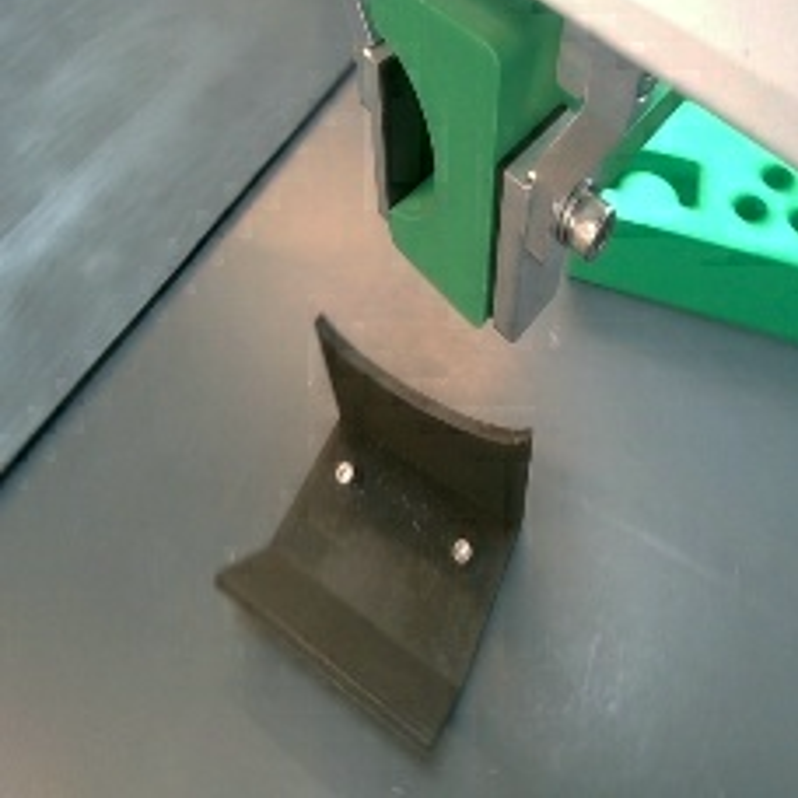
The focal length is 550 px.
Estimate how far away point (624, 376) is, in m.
0.346
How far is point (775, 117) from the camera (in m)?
0.066
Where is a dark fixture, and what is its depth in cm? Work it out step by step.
Position in the image: (386, 537)
Opposite edges: (295, 503), (497, 581)
Span in the image = √((497 − 295)² + (581 − 503)²) = 217 px
True span ≈ 11.8 cm
Depth = focal length × true span ÷ span in the image = 550 × 11.8 ÷ 217 = 29.9 cm
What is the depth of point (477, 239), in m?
0.124
